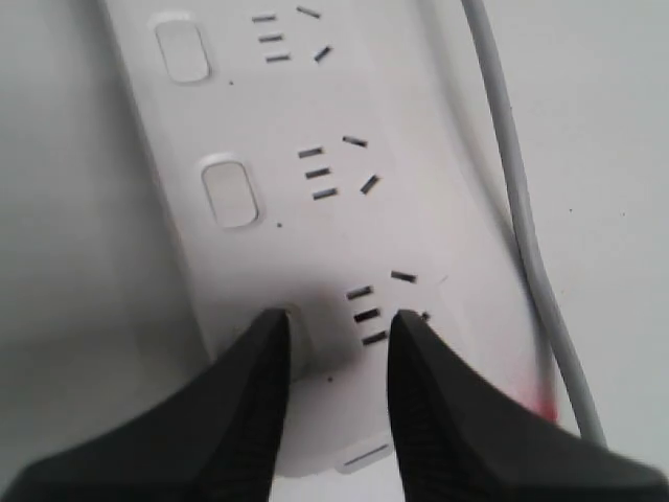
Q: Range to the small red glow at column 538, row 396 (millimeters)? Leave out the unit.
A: 186
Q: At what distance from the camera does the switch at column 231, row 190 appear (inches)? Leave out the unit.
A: 5
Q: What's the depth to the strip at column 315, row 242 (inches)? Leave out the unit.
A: 6
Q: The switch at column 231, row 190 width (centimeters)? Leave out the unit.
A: 1
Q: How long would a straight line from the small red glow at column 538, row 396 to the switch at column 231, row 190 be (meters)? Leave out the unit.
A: 0.13
